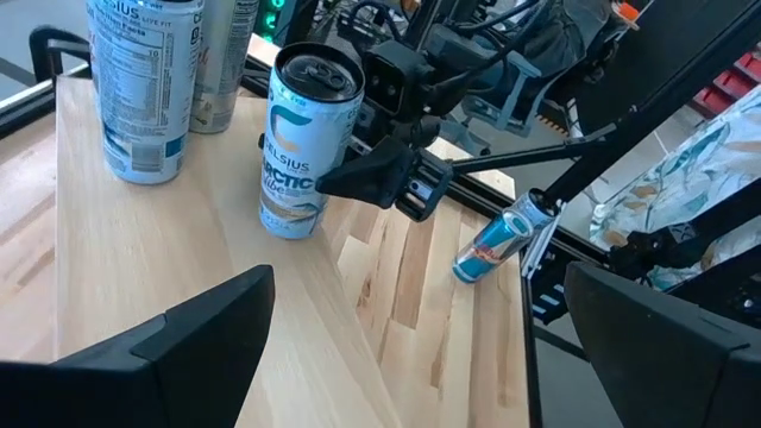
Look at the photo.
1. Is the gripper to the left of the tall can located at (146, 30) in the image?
No.
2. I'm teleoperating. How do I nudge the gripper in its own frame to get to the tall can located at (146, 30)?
143 mm left, 81 mm up, 140 mm forward.
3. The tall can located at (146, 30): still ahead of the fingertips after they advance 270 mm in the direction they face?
No.
